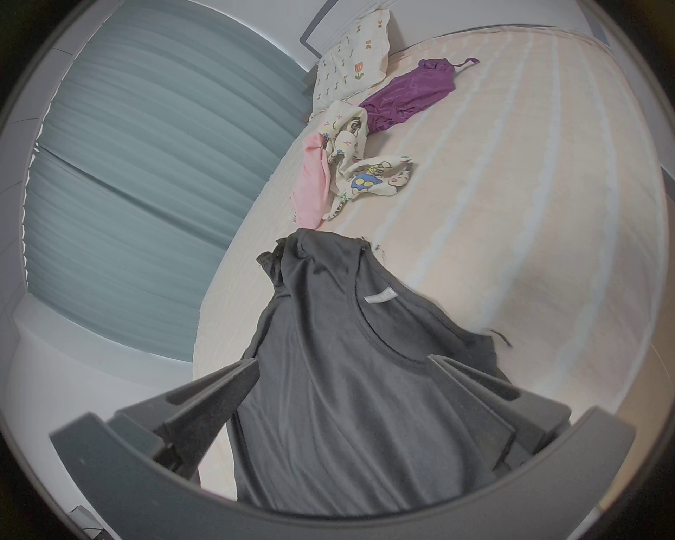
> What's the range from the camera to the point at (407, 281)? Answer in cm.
roughly 18.6 cm
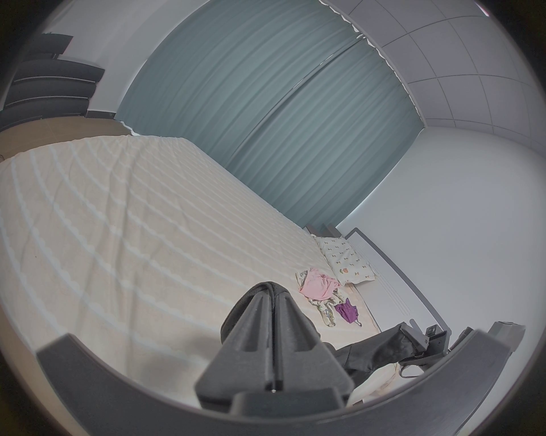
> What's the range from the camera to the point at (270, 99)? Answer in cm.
roughly 128.5 cm
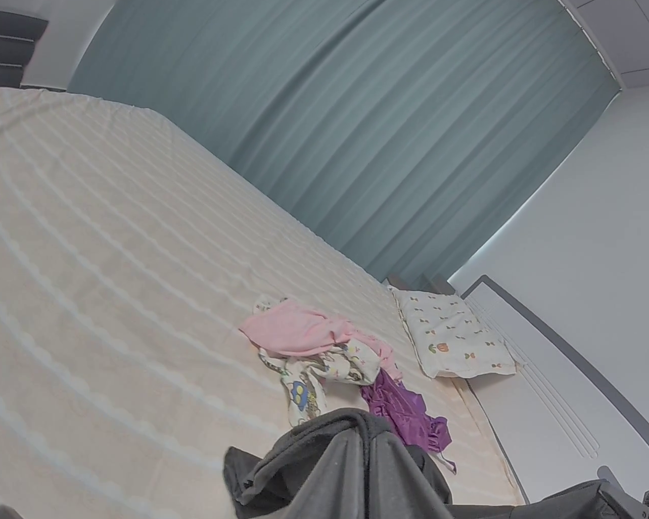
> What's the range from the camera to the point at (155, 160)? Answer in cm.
roughly 78.2 cm
